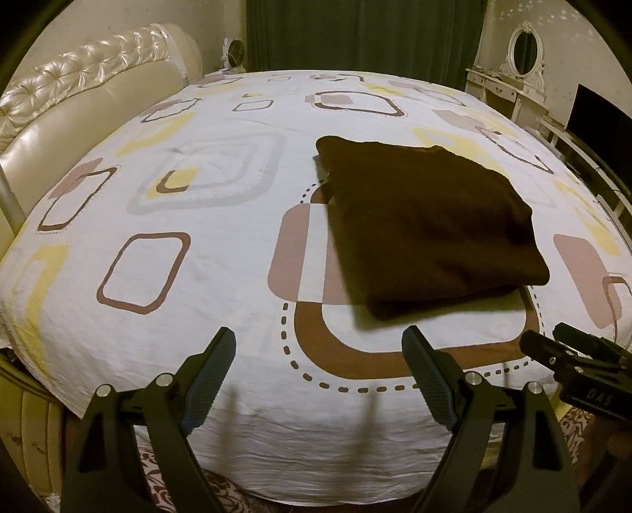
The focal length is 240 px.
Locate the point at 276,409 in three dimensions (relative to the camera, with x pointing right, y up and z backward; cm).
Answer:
(-2.4, -8.4, -12.0)

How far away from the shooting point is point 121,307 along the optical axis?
0.156 m

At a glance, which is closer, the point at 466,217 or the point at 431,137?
the point at 466,217

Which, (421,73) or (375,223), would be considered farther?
(421,73)

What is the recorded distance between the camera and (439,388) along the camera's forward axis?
0.070 m

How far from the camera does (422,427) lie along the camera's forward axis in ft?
0.360

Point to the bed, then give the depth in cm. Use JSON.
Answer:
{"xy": [221, 276], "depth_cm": 17.9}

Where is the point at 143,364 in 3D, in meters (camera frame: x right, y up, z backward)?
(-0.126, -0.073, -0.129)

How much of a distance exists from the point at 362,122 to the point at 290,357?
1.433 feet

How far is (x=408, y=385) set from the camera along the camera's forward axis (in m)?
0.128

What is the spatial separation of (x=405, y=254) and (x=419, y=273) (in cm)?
1.7

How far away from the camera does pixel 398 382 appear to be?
12.9 centimetres

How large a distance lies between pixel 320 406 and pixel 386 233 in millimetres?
124

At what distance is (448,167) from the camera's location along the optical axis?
0.706 ft

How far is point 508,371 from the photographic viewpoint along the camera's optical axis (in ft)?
0.406

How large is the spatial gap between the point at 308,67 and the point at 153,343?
2793mm

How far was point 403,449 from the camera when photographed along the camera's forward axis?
4.02 inches

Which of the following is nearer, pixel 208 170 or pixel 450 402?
pixel 450 402
